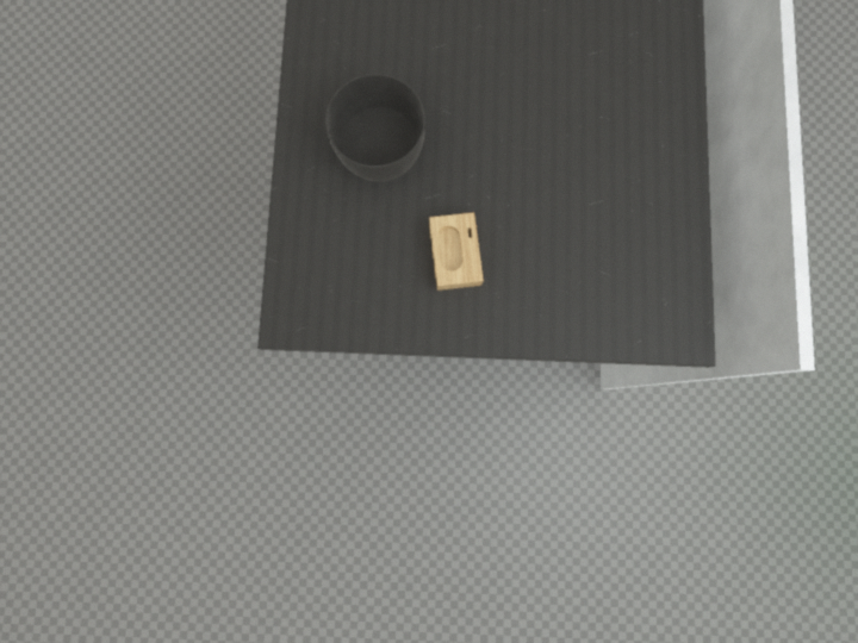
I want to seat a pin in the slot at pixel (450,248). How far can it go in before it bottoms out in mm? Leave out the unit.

13

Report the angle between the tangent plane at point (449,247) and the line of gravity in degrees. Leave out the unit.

90

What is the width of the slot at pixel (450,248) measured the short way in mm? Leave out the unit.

38

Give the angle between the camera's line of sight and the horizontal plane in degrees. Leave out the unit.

82

